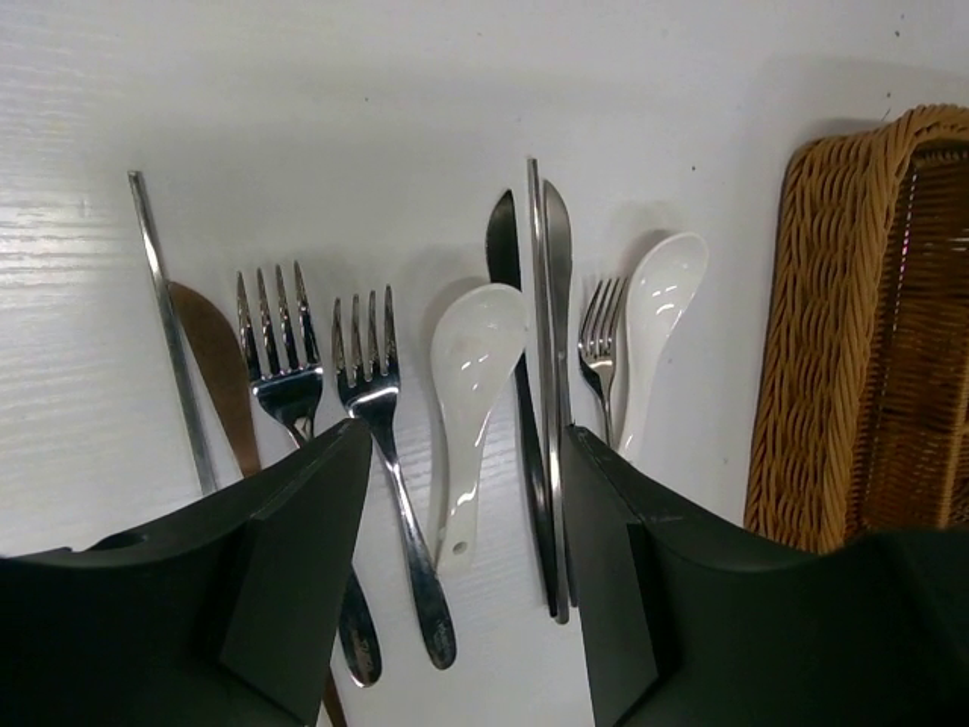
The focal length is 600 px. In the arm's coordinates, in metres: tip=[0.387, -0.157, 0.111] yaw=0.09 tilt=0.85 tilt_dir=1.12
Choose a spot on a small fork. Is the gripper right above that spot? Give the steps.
Small fork: pixel (368, 386)
Going straight down, the gripper lands at: (346, 372)
Offset right in the picture ≈ 0.008 m
Offset up in the picture ≈ -0.007 m
Picture right, in the arm's axes = (cos(yaw), sin(yaw)) = (cos(0.09), sin(0.09)) = (0.996, 0.090)
Picture up, in the arm's axes = (-sin(yaw), cos(yaw)) = (-0.090, 0.996)
Move = offset right * picture right + offset up * picture up = 0.008 * (0.996, 0.090) + (-0.007) * (-0.090, 0.996) = (0.009, -0.006) m
Target = tip + move = (0.387, -0.157) + (0.009, -0.006) = (0.396, -0.163) m
Length of the move = sqrt(0.009^2 + (-0.006)^2) = 0.011 m
Lined up (within 0.02 m)? 0.011 < 0.02, so yes
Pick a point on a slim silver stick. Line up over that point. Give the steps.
Slim silver stick: pixel (170, 321)
Going straight down, the gripper lands at: (346, 372)
Offset right in the picture ≈ -0.060 m
Offset up in the picture ≈ 0.023 m
Picture right, in the arm's axes = (cos(yaw), sin(yaw)) = (cos(0.09), sin(0.09)) = (0.996, 0.090)
Picture up, in the arm's axes = (-sin(yaw), cos(yaw)) = (-0.090, 0.996)
Move = offset right * picture right + offset up * picture up = -0.060 * (0.996, 0.090) + 0.023 * (-0.090, 0.996) = (-0.062, 0.018) m
Target = tip + move = (0.387, -0.157) + (-0.062, 0.018) = (0.325, -0.139) m
Length of the move = sqrt((-0.062)^2 + 0.018^2) = 0.065 m
Already lined up (within 0.02 m)? 0.065 >= 0.02, so no
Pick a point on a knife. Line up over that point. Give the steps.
Knife: pixel (503, 230)
Going straight down, the gripper lands at: (346, 372)
Offset right in the picture ≈ 0.069 m
Offset up in the picture ≈ 0.055 m
Picture right, in the arm's axes = (cos(yaw), sin(yaw)) = (cos(0.09), sin(0.09)) = (0.996, 0.090)
Picture up, in the arm's axes = (-sin(yaw), cos(yaw)) = (-0.090, 0.996)
Move = offset right * picture right + offset up * picture up = 0.069 * (0.996, 0.090) + 0.055 * (-0.090, 0.996) = (0.064, 0.061) m
Target = tip + move = (0.387, -0.157) + (0.064, 0.061) = (0.451, -0.096) m
Length of the move = sqrt(0.064^2 + 0.061^2) = 0.088 m
Already lined up (within 0.02 m)? 0.088 >= 0.02, so no
